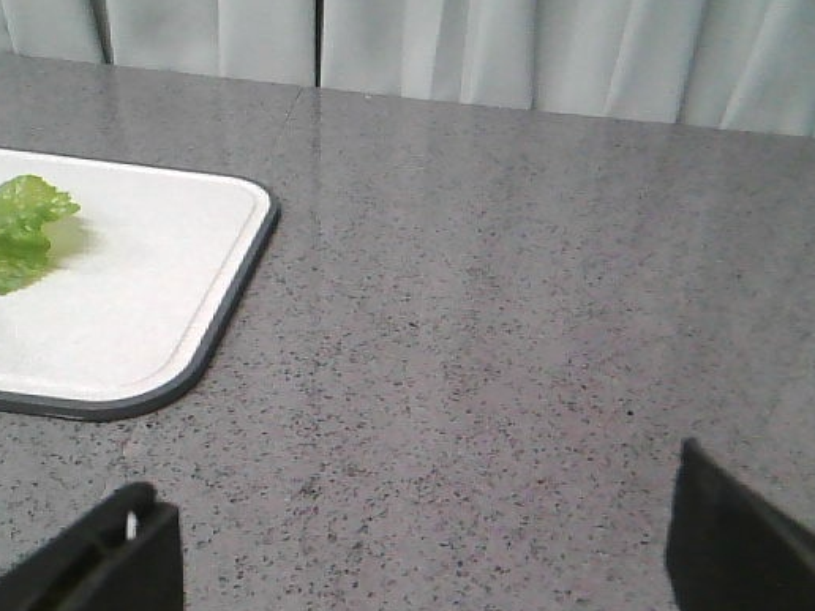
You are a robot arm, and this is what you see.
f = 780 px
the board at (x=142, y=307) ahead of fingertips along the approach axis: 0.296m
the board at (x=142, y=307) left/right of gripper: Left
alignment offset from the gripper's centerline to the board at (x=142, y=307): 0.147m left; 0.070m down
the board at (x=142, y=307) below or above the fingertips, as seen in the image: Above
